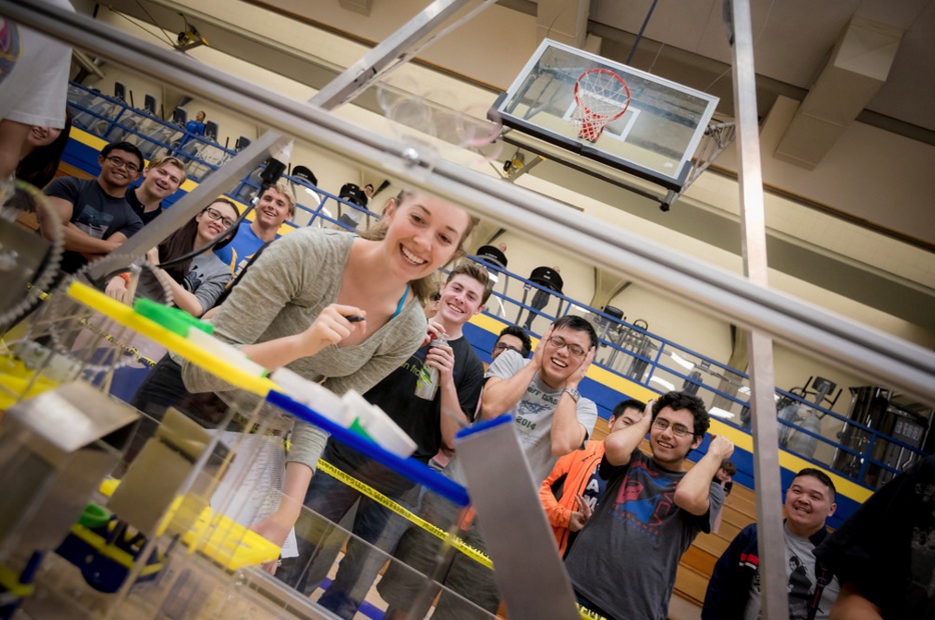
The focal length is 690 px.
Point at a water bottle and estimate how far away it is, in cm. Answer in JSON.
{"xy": [428, 375], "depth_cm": 235.7}
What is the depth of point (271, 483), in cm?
117.5
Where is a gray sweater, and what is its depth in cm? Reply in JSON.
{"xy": [294, 310], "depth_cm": 181.2}
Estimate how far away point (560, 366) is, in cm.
302.7
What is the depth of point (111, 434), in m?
1.001
